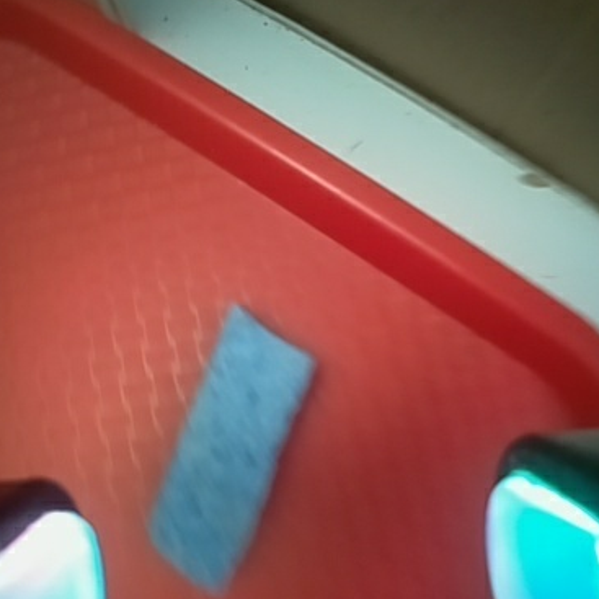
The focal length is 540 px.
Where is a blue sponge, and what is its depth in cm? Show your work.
Position in the image: (203, 523)
Edge pixels: (184, 573), (273, 335)
Span in the image = √((273 - 184)² + (573 - 335)²) = 254 px
True span ≈ 6.5 cm
Depth = focal length · true span / span in the image = 540 · 6.5 / 254 = 13.8 cm
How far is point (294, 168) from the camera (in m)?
0.16
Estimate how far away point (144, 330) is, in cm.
16.5
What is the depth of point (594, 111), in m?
0.15
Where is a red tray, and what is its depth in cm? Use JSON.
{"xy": [46, 204], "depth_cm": 17.1}
